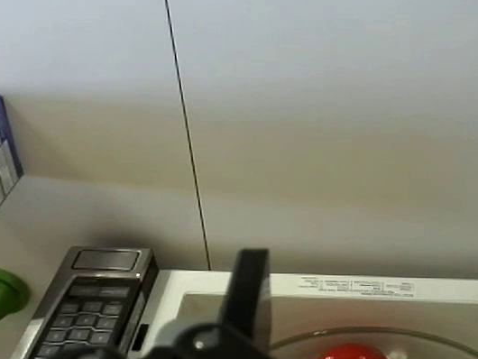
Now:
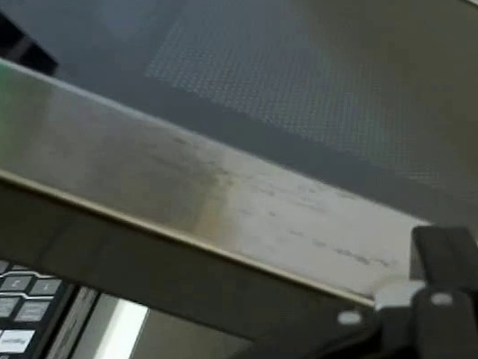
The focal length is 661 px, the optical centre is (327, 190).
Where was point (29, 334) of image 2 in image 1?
out of view
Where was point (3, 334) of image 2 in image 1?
out of view
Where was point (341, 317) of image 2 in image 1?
on the gripper
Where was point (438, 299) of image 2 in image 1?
on the gripper
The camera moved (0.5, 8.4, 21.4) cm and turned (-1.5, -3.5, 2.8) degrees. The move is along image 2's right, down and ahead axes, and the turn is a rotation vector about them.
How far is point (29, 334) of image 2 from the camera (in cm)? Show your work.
Match in image 1: out of view, so can't triangulate
Depth by eye: about 37.8 cm
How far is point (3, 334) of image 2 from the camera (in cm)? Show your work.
Match in image 1: out of view, so can't triangulate
Depth by eye: about 38.0 cm
